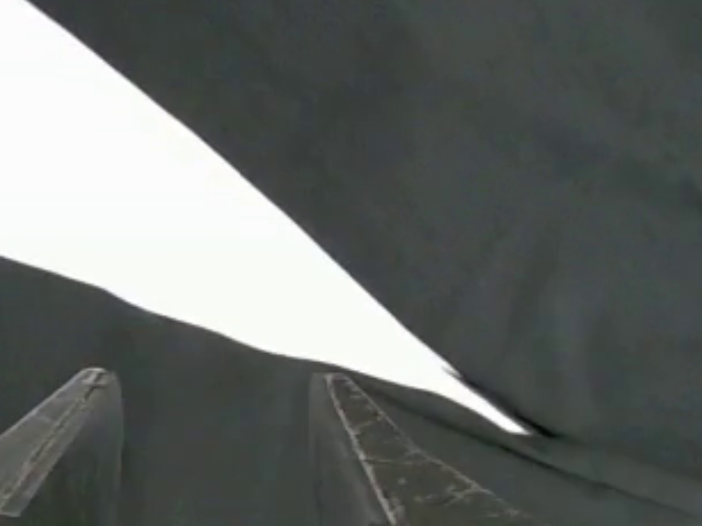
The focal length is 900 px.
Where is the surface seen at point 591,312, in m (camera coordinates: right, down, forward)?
(0.086, 0.018, 0.338)

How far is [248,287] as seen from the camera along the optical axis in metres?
0.278

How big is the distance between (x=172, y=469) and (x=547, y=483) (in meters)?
0.139

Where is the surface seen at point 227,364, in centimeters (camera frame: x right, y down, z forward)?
(-3.9, 3.2, 27.7)

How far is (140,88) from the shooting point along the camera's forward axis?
256 mm

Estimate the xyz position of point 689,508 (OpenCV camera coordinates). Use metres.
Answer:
(0.129, 0.095, 0.357)

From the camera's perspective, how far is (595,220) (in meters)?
0.335

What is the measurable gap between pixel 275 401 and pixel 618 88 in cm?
16.7

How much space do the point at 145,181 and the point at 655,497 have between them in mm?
227

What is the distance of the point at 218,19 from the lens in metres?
0.258

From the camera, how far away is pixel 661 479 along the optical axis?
13.88 inches

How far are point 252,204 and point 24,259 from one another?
2.80 inches

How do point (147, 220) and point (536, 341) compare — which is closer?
point (147, 220)

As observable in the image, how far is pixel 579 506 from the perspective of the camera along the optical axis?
33.4 centimetres

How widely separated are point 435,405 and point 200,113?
0.419 ft

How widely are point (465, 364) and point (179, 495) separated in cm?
10.8

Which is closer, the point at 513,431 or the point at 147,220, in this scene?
the point at 147,220

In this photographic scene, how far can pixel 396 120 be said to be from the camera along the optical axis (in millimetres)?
293

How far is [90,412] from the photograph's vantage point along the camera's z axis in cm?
12.7

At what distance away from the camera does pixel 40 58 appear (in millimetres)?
245
